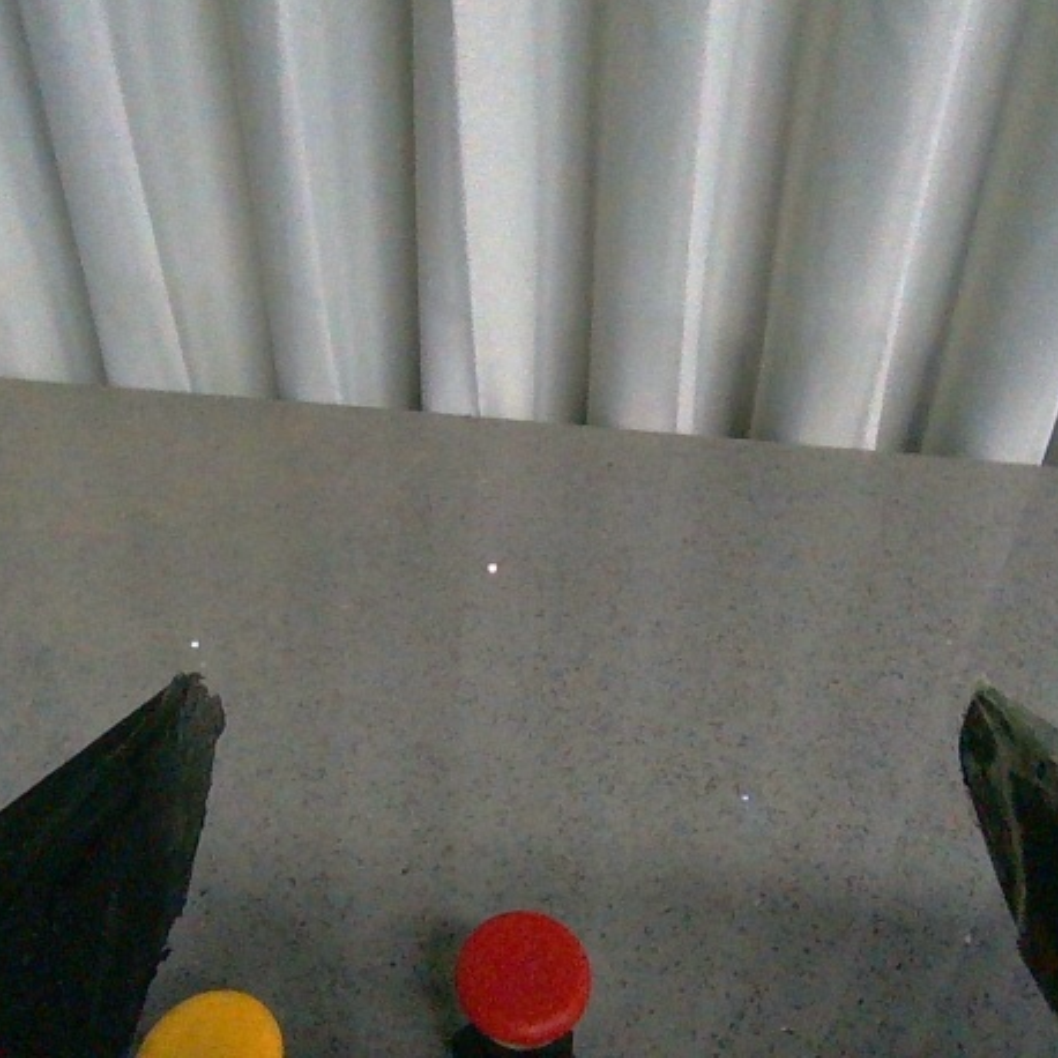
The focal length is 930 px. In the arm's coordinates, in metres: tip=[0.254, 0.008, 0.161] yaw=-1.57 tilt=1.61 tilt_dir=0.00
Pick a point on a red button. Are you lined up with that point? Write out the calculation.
Red button: at (520, 978)
Where the gripper would land if it went straight down: below the picture
Offset right in the picture: about 0.003 m
Offset up in the picture: about 0.082 m
Picture right, in the arm's axes = (cos(yaw), sin(yaw)) = (cos(-1.57), sin(-1.57)) = (0.001, -1.000)
Picture up, in the arm's axes = (-sin(yaw), cos(yaw)) = (1.000, 0.001)
Move = offset right * picture right + offset up * picture up = 0.003 * (0.001, -1.000) + 0.082 * (1.000, 0.001) = (0.082, -0.003) m
New position = tip + move = (0.254, 0.008) + (0.082, -0.003) = (0.336, 0.005) m
Length of the move = sqrt(0.082^2 + (-0.003)^2) = 0.082 m
Lined up (within 0.02 m)? 0.082 >= 0.02, so no
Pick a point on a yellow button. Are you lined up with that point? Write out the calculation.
Yellow button: at (211, 1026)
Where the gripper would land if it went straight down: below the picture
Offset right in the picture: about -0.079 m
Offset up in the picture: about 0.071 m
Picture right, in the arm's axes = (cos(yaw), sin(yaw)) = (cos(-1.57), sin(-1.57)) = (0.001, -1.000)
Picture up, in the arm's axes = (-sin(yaw), cos(yaw)) = (1.000, 0.001)
Move = offset right * picture right + offset up * picture up = -0.079 * (0.001, -1.000) + 0.071 * (1.000, 0.001) = (0.071, 0.079) m
New position = tip + move = (0.254, 0.008) + (0.071, 0.079) = (0.325, 0.087) m
Length of the move = sqrt(0.071^2 + 0.079^2) = 0.106 m
Lined up (within 0.02 m)? 0.106 >= 0.02, so no
